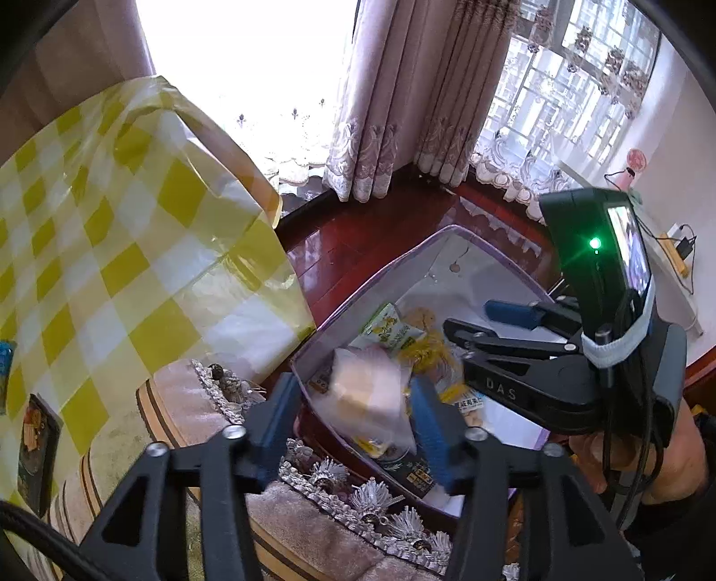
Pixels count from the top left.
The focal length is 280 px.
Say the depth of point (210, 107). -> I'd estimate 59.9 centimeters.
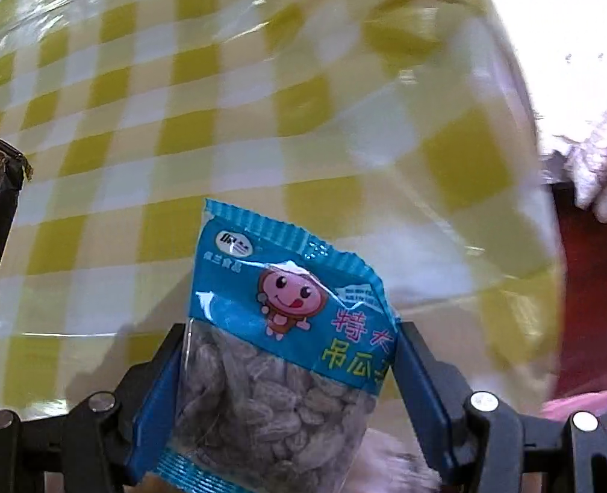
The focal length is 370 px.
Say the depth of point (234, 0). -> I'd estimate 37.3 centimeters.
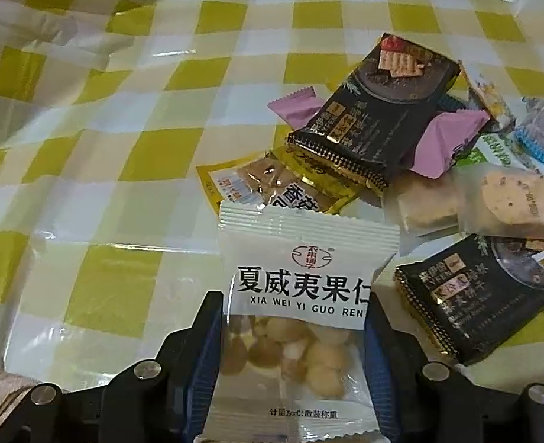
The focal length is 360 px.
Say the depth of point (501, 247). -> I'd estimate 16.4 centimeters.
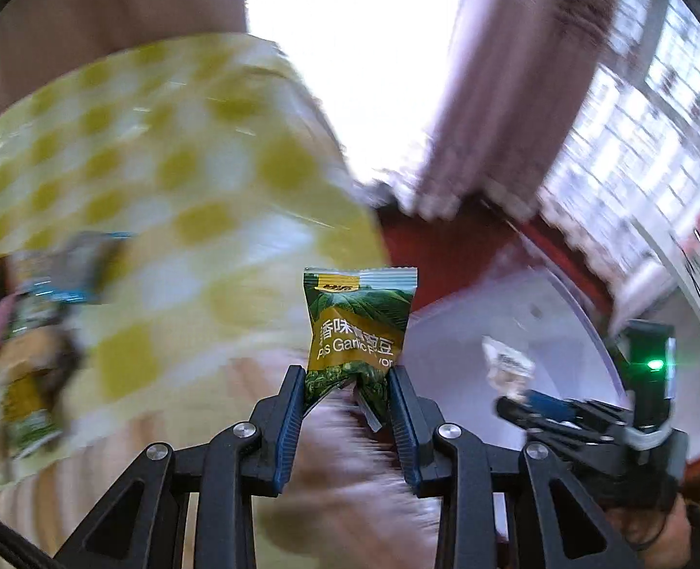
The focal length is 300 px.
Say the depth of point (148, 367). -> I'd estimate 17.6 centimeters.
